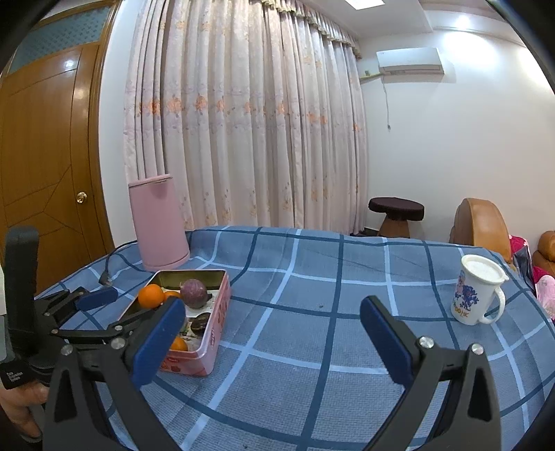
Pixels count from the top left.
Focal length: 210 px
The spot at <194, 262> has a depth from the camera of twenty inches.
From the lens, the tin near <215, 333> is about ten inches away.
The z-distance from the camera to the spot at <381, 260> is sixteen inches.
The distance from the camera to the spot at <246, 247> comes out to twenty inches.
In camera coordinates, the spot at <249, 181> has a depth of fifty-four inches.
